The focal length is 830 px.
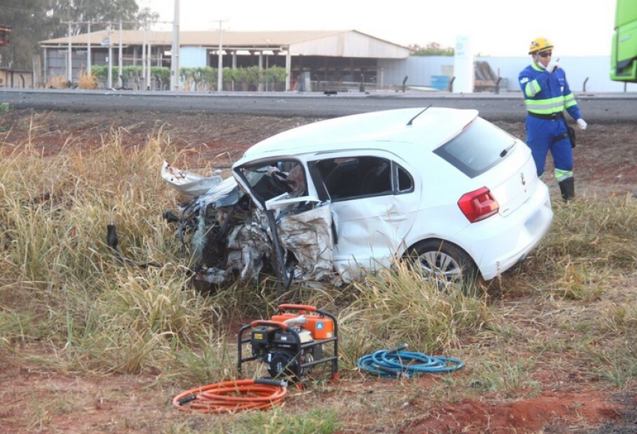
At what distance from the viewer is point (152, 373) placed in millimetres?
6059

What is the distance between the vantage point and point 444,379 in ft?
16.9

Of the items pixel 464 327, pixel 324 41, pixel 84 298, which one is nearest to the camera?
pixel 464 327

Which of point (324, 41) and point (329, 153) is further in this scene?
point (324, 41)

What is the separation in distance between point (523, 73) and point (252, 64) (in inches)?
2392

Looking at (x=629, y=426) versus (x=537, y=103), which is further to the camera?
(x=537, y=103)

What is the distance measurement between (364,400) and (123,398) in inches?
61.3

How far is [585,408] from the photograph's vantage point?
177 inches

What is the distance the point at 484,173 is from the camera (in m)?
7.02

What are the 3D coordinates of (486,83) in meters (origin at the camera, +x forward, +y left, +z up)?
(51.38, -10.37, 8.24)

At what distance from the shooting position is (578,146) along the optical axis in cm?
1490

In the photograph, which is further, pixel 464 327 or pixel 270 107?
pixel 270 107

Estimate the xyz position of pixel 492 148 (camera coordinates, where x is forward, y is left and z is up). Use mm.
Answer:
(7461, -1565, 618)

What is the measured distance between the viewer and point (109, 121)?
20.8 meters

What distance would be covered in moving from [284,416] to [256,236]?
3.04 m

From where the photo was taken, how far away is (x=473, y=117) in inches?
305

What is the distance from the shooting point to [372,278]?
274 inches

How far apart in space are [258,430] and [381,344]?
79.8 inches

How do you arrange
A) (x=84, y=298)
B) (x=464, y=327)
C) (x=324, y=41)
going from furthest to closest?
1. (x=324, y=41)
2. (x=84, y=298)
3. (x=464, y=327)

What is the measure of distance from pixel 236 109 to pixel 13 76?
150 feet

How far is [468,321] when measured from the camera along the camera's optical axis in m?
6.43

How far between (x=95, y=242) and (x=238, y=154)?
7.91 meters

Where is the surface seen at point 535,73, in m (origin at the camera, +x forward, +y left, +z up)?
(10.11, -2.63, 1.75)
